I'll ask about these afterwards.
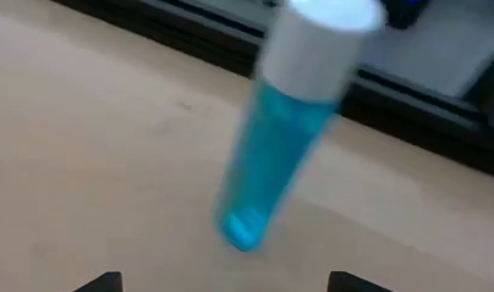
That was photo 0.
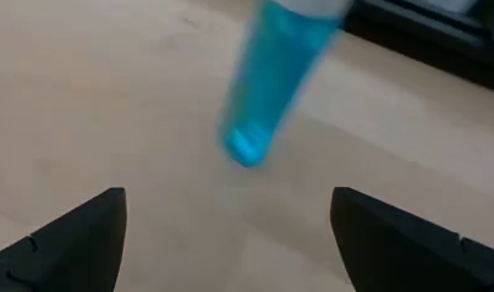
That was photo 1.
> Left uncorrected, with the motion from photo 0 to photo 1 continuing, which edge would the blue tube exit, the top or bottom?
Top.
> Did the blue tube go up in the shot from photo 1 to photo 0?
No.
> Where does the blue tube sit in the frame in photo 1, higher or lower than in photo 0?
Higher.
